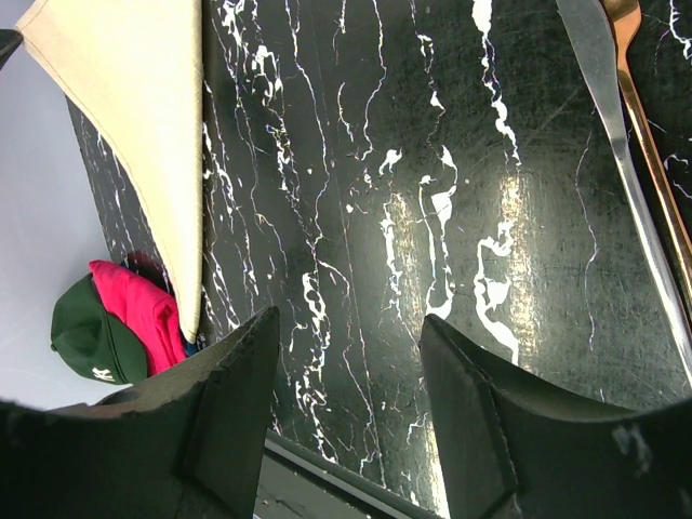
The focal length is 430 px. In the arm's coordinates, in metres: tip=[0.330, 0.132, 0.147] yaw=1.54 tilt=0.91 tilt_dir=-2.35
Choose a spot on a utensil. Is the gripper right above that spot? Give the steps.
Utensil: at (585, 21)
Where the gripper would land: (508, 245)
Gap right in the picture ≈ 0.026 m
Gap up in the picture ≈ 0.110 m
Picture right, in the arm's axes = (cos(yaw), sin(yaw)) = (cos(1.54), sin(1.54)) = (0.031, 1.000)
Picture up, in the arm's axes = (-sin(yaw), cos(yaw)) = (-1.000, 0.031)
Move = gap right · picture right + gap up · picture up = 0.026 · (0.031, 1.000) + 0.110 · (-1.000, 0.031) = (-0.109, 0.029) m
Target = tip + move = (0.330, 0.132) + (-0.109, 0.029) = (0.221, 0.161) m
Length of the move = √((-0.109)² + 0.029²) = 0.113 m
Lined up (within 0.02 m)? 0.113 ≥ 0.02, so no
